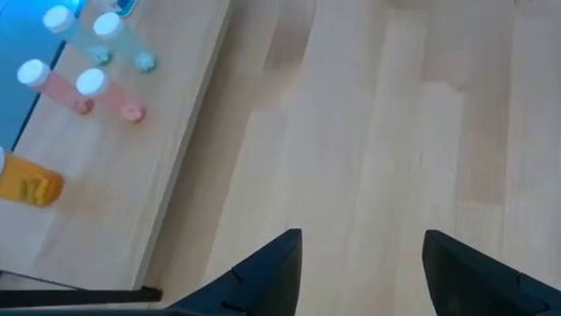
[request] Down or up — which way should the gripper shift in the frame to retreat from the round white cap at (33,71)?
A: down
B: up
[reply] A: down
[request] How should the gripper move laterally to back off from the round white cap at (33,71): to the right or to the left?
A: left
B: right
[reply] B: right
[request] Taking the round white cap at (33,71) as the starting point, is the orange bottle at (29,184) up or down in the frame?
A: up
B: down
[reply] B: down
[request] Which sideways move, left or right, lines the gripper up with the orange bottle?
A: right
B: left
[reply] B: left
